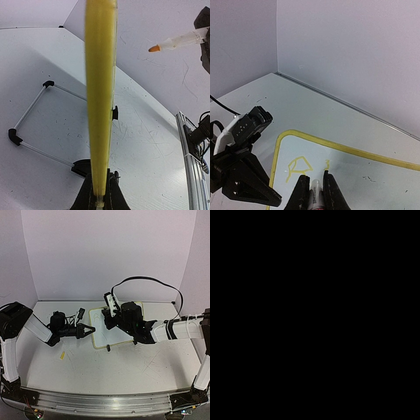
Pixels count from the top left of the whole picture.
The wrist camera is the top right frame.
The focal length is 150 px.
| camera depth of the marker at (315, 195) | 7 cm |
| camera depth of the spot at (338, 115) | 50 cm |
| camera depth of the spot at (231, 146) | 19 cm |
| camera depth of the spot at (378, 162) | 14 cm |
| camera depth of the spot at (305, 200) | 7 cm |
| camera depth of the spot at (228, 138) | 17 cm |
